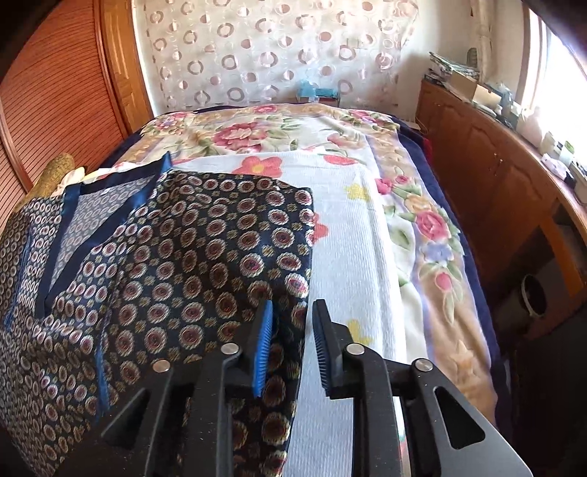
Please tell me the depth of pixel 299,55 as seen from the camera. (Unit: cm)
129.5cm
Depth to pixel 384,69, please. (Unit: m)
1.267m
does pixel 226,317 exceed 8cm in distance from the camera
Yes
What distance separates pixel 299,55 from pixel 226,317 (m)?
1.924m
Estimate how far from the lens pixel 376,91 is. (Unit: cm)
142.2cm
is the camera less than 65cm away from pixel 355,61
No
